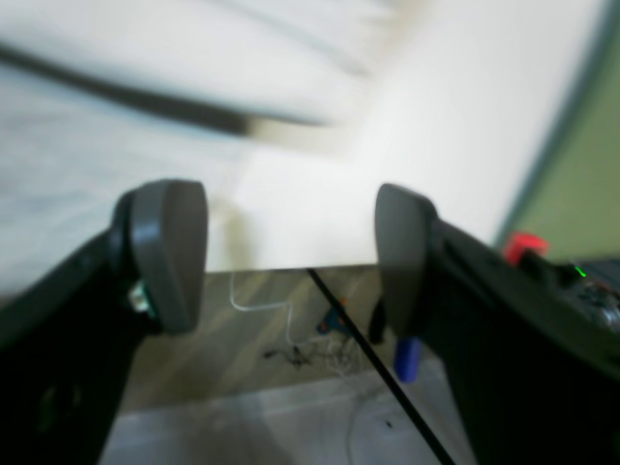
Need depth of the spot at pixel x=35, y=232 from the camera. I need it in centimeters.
11.9 cm
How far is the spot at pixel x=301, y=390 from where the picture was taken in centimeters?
144.1 cm
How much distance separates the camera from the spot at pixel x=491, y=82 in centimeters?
17.2 cm
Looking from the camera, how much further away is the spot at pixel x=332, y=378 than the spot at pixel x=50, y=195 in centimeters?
141.1 cm
